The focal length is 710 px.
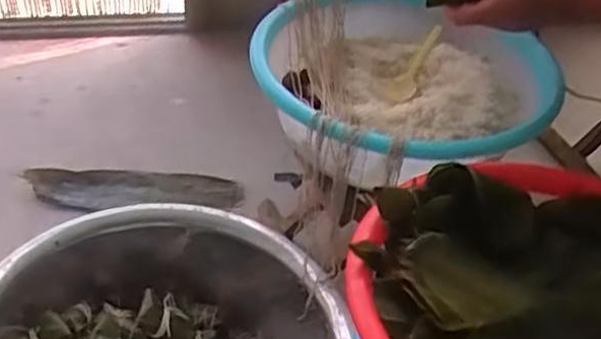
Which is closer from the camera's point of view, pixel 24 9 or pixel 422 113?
pixel 422 113

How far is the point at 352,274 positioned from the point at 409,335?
72 mm

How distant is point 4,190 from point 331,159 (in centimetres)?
67.1

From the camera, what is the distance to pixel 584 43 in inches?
56.70

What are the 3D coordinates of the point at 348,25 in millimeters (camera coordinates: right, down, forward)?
(70, -211, 1075)

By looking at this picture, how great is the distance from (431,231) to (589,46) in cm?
92.5

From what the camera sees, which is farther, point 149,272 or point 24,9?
point 24,9

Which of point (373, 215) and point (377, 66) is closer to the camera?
point (373, 215)

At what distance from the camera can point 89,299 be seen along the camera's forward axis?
98.5cm

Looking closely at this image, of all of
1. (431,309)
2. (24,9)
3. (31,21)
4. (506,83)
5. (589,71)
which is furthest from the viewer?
(24,9)

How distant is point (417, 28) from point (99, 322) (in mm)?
614

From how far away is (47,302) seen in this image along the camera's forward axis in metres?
0.960

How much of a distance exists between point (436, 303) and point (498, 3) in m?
0.373

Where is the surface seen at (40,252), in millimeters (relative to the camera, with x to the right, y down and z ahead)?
(-353, 112, 937)

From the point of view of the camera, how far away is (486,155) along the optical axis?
821 millimetres

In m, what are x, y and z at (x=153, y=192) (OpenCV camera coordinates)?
(-0.240, 0.037, 1.151)

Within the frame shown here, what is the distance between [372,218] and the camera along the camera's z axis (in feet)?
2.214

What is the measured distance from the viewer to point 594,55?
1.426 meters

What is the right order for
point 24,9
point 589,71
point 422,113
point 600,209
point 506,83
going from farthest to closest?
1. point 24,9
2. point 589,71
3. point 506,83
4. point 422,113
5. point 600,209

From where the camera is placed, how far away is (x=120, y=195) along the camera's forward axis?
1209 mm

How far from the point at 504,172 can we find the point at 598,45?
0.777m

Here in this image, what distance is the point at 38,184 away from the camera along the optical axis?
1.202 m

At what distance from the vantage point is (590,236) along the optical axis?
741 mm
